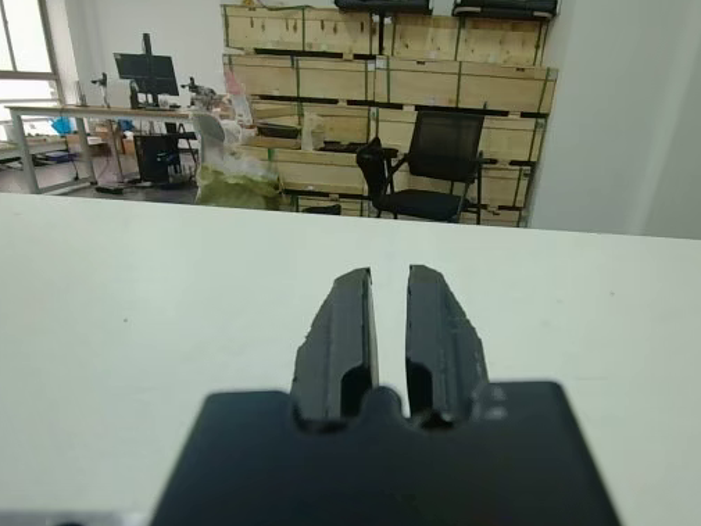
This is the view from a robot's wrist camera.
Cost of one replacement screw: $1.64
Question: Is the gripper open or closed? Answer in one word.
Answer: Open

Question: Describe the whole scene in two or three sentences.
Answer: A dark gripper points out over a plain white surface that looks like a tabletop. Behind it, wooden crates are stacked against a white wall, with a black chair in front of them. On the left, near a window, there is a desk with a monitor on it.

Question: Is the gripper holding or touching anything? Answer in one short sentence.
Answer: No, the gripper isn't holding or touching anything.

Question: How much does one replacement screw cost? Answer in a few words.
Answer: $1.64 per screw

Question: In terms of distance to the camera, which is greater: the surface at (140, 260) or the surface at (646, 97)? Tell me briefly.
Answer: The surface at (646, 97) is the more distant one.

Question: Based on this photo, what's the distance between the office chair at pixel (433, 168) and the surface at (242, 293)? Tell me briefly.
Answer: It comes to 90.5 inches.

